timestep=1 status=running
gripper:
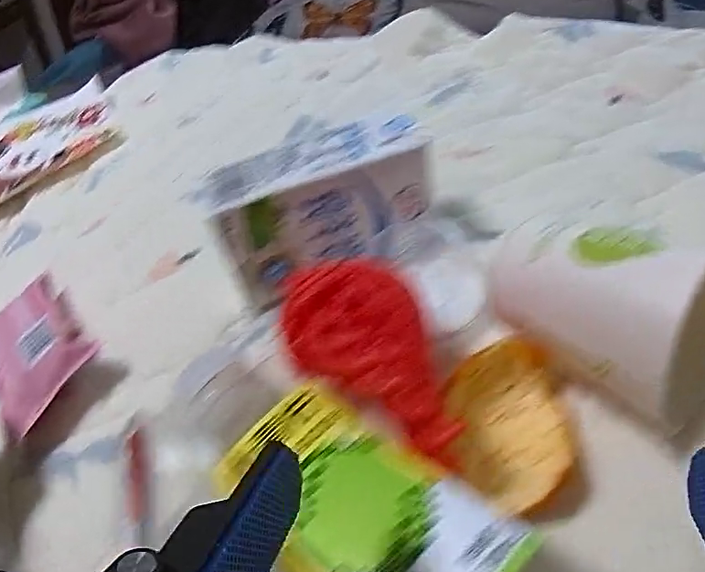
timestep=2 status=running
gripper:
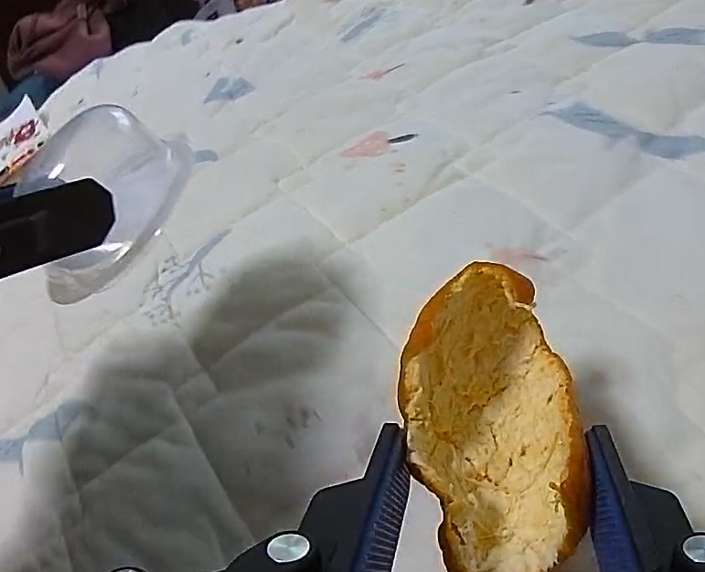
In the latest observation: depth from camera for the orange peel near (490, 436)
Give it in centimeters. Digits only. 10.9
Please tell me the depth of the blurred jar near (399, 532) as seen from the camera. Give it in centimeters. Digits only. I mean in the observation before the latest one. 14.5
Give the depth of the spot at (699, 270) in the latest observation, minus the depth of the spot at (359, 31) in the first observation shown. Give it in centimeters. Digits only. -134.0
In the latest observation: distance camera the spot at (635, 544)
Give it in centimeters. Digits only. 7.0
